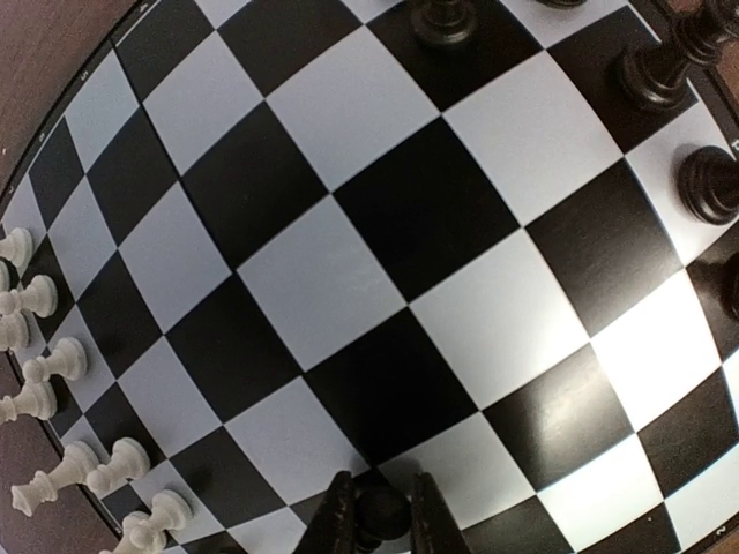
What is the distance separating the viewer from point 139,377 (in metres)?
0.106

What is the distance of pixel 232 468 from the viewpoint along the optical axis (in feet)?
0.341

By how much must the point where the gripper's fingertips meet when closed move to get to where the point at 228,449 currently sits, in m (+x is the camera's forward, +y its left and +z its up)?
(0.010, 0.047, 0.005)

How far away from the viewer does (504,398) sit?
8.8cm

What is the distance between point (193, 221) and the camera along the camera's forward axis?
0.314 ft

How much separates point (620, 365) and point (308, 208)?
0.085 metres

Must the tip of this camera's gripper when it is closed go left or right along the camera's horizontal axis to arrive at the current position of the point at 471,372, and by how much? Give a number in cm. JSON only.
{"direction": "right", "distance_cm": 2.0}

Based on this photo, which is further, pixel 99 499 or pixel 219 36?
pixel 99 499

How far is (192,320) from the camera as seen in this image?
0.326ft

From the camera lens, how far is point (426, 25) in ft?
0.245

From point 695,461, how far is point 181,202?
16.6cm

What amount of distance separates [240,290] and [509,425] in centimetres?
7.6

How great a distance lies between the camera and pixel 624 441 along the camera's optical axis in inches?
3.32

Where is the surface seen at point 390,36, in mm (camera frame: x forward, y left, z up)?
(81, -2, 61)

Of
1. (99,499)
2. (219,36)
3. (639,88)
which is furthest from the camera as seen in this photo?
(99,499)

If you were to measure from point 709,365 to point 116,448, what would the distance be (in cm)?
18.6

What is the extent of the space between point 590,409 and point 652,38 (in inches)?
3.86

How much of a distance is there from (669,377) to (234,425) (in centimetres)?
12.0

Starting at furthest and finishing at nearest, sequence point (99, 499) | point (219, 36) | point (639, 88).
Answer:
point (99, 499) > point (219, 36) > point (639, 88)

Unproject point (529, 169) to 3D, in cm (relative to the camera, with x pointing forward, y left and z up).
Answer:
(8.0, -3.3, 2.7)

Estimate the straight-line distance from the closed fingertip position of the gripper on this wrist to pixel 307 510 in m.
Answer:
0.028

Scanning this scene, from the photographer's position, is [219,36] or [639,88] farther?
[219,36]

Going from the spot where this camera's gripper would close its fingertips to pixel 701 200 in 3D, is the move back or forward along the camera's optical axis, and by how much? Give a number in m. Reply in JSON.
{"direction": "back", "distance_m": 0.025}

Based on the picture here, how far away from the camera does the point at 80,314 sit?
108 mm

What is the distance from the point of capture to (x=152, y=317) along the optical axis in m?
0.102

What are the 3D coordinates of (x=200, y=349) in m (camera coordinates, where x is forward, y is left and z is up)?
(0.100, 0.051, -0.017)

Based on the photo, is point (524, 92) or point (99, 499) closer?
point (524, 92)
